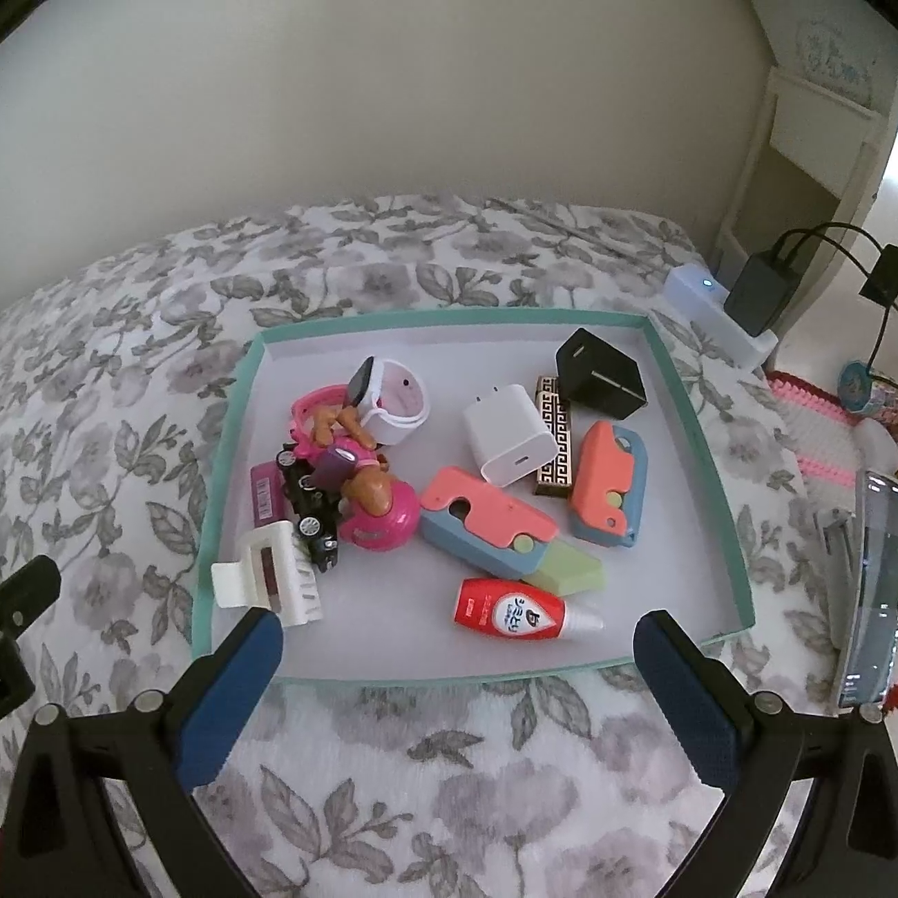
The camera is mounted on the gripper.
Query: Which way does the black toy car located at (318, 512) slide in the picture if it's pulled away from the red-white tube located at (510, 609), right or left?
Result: left
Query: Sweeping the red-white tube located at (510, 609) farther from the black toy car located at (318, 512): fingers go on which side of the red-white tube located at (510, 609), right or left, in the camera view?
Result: left
